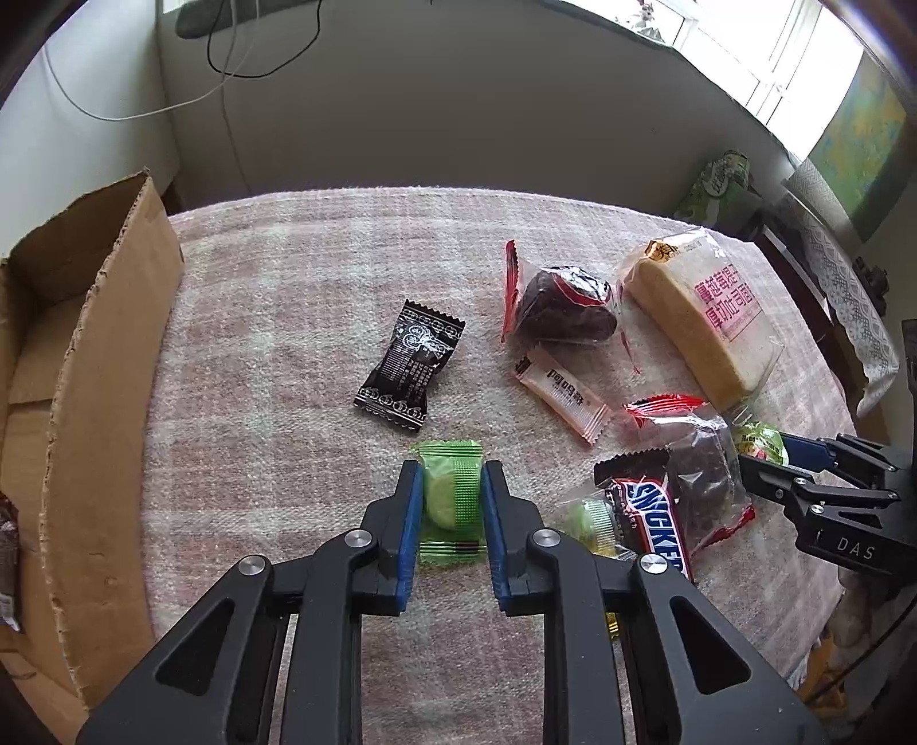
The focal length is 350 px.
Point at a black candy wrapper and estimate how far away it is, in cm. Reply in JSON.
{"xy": [410, 364], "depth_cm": 13.6}
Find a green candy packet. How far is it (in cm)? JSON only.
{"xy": [451, 497], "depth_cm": 11.6}
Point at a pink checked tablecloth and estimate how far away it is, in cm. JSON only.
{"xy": [275, 355], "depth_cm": 13.8}
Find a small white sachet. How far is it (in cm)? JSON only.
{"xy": [560, 392], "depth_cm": 14.8}
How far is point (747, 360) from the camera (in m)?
0.152
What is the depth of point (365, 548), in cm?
7.6
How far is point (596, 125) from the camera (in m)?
0.501
